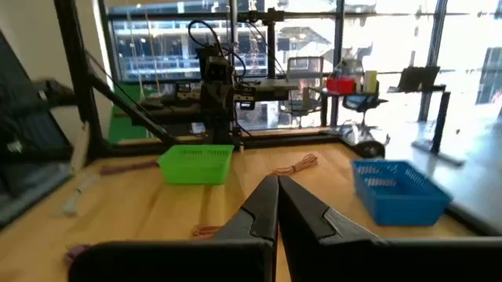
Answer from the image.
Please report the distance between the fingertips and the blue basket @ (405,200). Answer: Around 0.342 m
